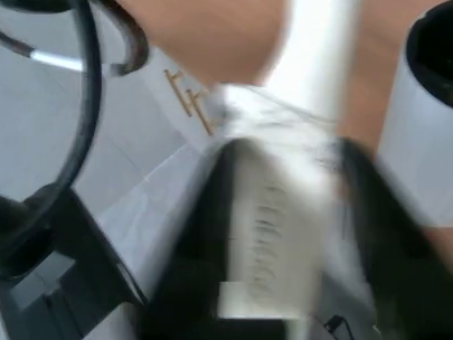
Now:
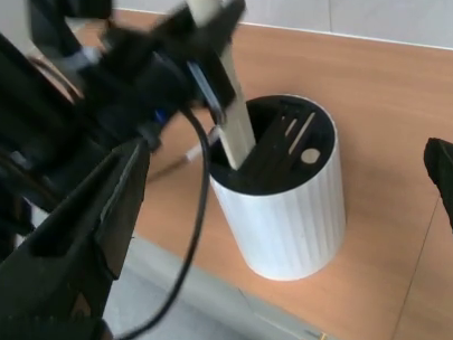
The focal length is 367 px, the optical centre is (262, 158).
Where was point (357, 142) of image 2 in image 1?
out of view
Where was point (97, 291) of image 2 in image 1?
on the gripper
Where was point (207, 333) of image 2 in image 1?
hidden
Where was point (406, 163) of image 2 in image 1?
out of view
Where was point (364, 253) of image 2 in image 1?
out of view
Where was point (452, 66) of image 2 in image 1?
out of view
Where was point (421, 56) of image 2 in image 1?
out of view
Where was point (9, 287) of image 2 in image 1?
on the gripper
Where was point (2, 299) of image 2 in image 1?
on the gripper
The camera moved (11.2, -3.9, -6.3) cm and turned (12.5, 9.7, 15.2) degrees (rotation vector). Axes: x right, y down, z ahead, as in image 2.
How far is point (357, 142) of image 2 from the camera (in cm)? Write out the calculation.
Same point in image 1: out of view, so can't triangulate
Depth ≈ 65.0 cm
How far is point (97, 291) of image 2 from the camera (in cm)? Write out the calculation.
Same point in image 1: it moves with the camera, so can't triangulate
Depth ≈ 9.2 cm
